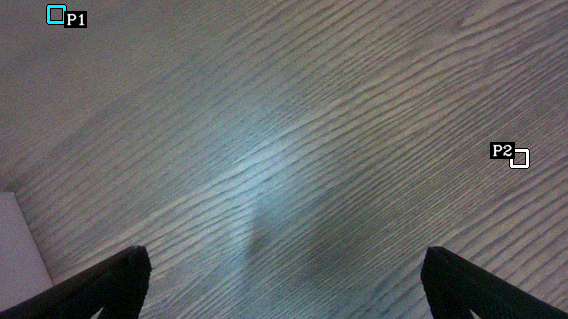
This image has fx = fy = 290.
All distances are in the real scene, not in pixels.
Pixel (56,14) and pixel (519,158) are 0.496 meters apart.
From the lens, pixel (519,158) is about 0.274 meters away.
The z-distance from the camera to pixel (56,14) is 0.305 meters.
